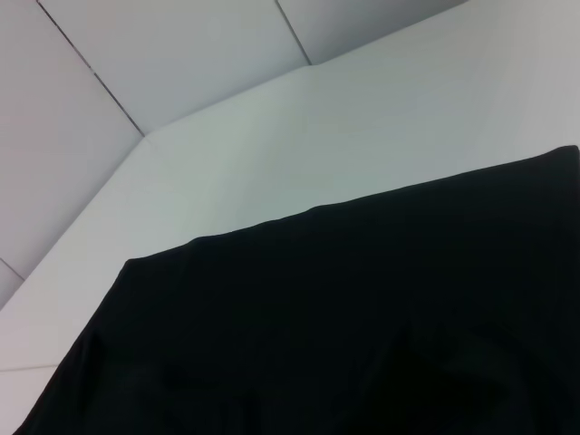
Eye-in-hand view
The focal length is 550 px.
Hey, which is nearer the camera, point (121, 101) or point (21, 206)? Use a full sentence. -> Comparing point (121, 101) and point (21, 206), the smaller distance from the camera belongs to point (21, 206).
Distance of point (342, 295) from camera < 1 m? -> yes
Work out how far point (98, 97) is from the camera's viewpoint. Use a full sentence. -> The distance from the camera to point (98, 97) is 1.059 m.
Between point (98, 97) and point (82, 103), what's the distance? Use a full sentence. -> Point (98, 97) and point (82, 103) sit about 0.038 m from each other.
